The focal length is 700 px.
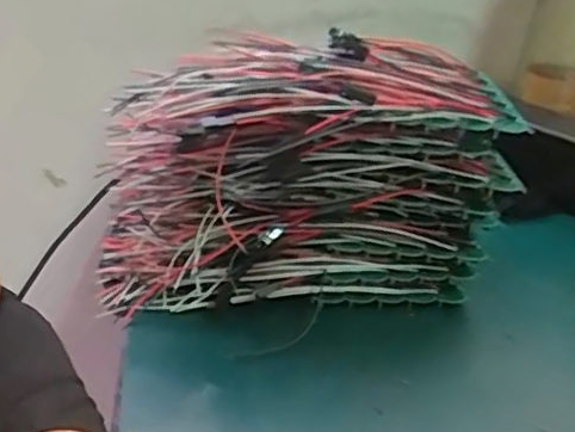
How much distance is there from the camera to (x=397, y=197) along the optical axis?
0.423 meters

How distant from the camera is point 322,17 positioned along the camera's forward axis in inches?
25.89

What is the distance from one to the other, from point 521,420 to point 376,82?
0.193 m

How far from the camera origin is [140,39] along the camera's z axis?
0.651 meters

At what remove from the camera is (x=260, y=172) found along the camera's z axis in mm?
410

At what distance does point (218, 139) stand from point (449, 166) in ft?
0.428

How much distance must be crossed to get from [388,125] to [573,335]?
16.3 cm

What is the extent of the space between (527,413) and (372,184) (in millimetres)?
149

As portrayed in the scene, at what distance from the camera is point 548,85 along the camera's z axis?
630 millimetres

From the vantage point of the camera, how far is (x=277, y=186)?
16.23 inches

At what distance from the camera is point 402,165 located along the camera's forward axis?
413 mm

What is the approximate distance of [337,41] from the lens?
0.461 metres

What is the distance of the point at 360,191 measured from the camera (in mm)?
420

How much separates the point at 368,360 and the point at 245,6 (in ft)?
1.248

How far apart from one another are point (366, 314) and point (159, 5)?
1.176 ft

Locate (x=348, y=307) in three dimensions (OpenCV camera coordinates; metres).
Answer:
(0.037, 0.057, 0.437)

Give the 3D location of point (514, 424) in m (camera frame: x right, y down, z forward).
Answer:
(0.109, 0.102, 0.347)

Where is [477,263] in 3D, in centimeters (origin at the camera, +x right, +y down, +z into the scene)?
(11.2, 3.0, 43.8)
